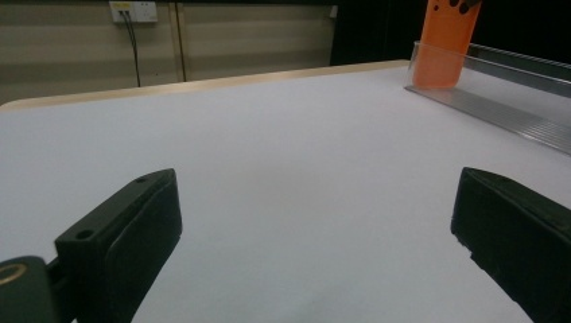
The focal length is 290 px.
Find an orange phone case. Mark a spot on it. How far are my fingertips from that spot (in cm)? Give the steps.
Where the fingertips would meet: at (310, 181), depth ≈ 11.4 cm
Orange phone case: at (450, 18), depth ≈ 42.3 cm
Ahead = object depth - fingertip depth = 42.3 - 11.4 = 30.9 cm
Right of the fingertips ≈ 23.0 cm
Down from the fingertips ≈ -21.7 cm
Distance = √(ahead² + right² + down²) = √(30.9² + 23.0² + (-21.7)²) = 44.2 cm
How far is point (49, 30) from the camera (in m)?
1.088
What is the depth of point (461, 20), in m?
0.420
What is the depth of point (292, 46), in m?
1.717
